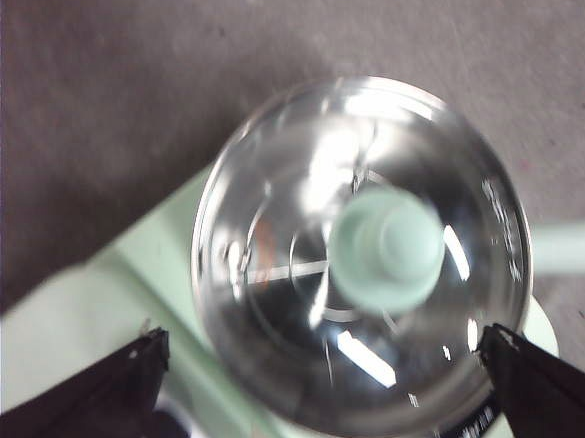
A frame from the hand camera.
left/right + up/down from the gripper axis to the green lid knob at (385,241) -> 20 millimetres right; 11 millimetres up.
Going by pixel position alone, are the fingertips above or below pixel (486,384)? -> Above.
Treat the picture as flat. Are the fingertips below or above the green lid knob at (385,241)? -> Below.
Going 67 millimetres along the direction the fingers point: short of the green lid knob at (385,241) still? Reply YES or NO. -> NO.
